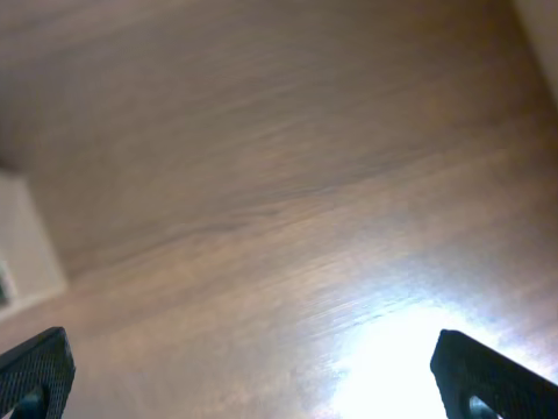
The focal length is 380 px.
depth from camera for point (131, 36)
Looks like 0.440 meters.
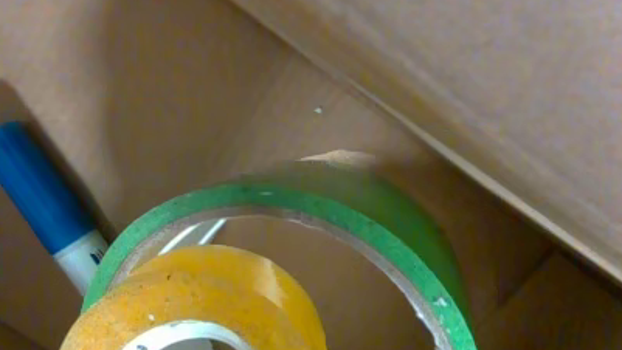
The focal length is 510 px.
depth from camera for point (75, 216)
Looks like 0.152 meters.
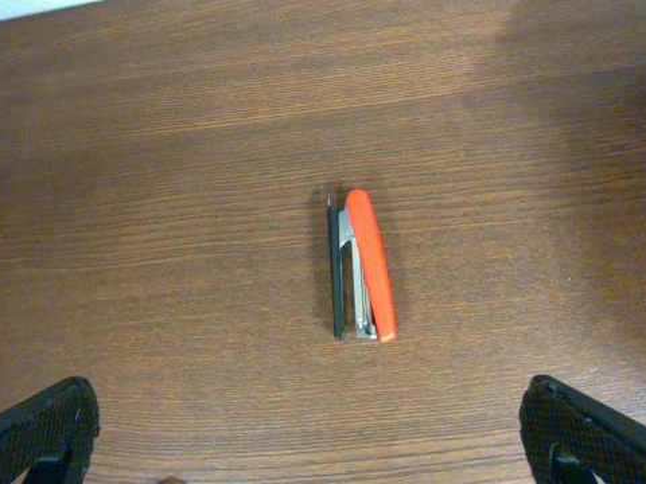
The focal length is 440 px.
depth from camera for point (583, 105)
Looks like 0.318 meters.
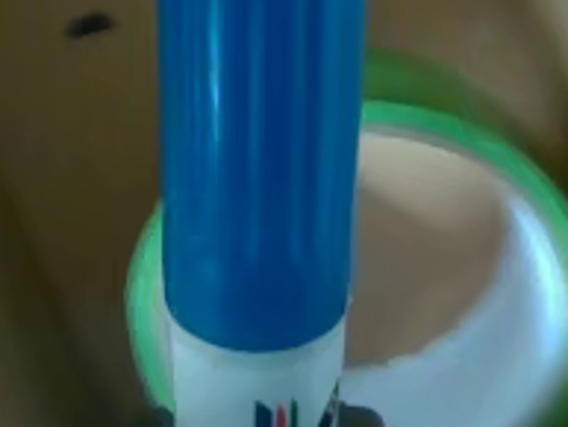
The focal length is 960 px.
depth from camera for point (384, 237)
Looks like 0.233 meters.
